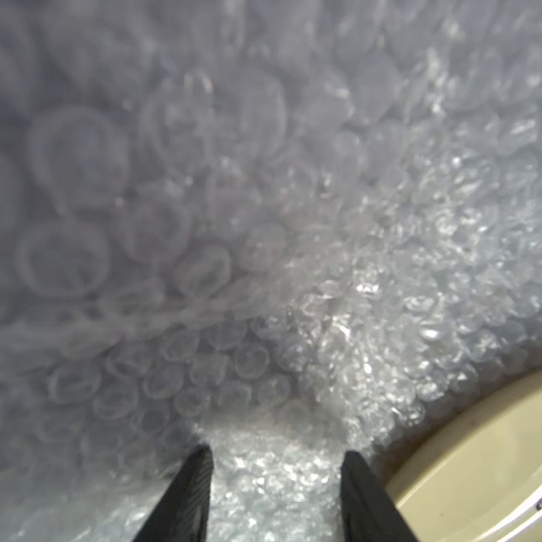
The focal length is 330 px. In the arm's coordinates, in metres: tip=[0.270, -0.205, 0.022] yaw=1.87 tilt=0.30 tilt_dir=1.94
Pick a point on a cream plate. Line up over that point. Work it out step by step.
Cream plate: pixel (530, 470)
Spot straight below the gripper: (257, 451)
Offset right in the image ≈ 0.126 m
Offset up in the image ≈ -0.047 m
Image right, in the arm's axes = (cos(yaw), sin(yaw)) = (cos(1.87), sin(1.87)) = (-0.295, 0.956)
Image up, in the arm's axes = (-sin(yaw), cos(yaw)) = (-0.956, -0.295)
Move = offset right * image right + offset up * image up = 0.126 * (-0.295, 0.956) + (-0.047) * (-0.956, -0.295) = (0.008, 0.134) m
Target = tip + move = (0.270, -0.205) + (0.008, 0.134) = (0.278, -0.071) m
Length of the move = sqrt(0.008^2 + 0.134^2) = 0.134 m
Lined up before moving (within 0.02 m)? 0.134 >= 0.02, so no
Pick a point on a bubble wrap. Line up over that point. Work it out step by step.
Bubble wrap: pixel (446, 223)
Spot straight below the gripper: (257, 451)
Offset right in the image ≈ 0.049 m
Offset up in the image ≈ 0.064 m
Image right, in the arm's axes = (cos(yaw), sin(yaw)) = (cos(1.87), sin(1.87)) = (-0.295, 0.956)
Image up, in the arm's axes = (-sin(yaw), cos(yaw)) = (-0.956, -0.295)
Move = offset right * image right + offset up * image up = 0.049 * (-0.295, 0.956) + 0.064 * (-0.956, -0.295) = (-0.076, 0.028) m
Target = tip + move = (0.270, -0.205) + (-0.076, 0.028) = (0.194, -0.177) m
Length of the move = sqrt((-0.076)^2 + 0.028^2) = 0.081 m
Lined up before moving (within 0.02 m)? 0.081 >= 0.02, so no
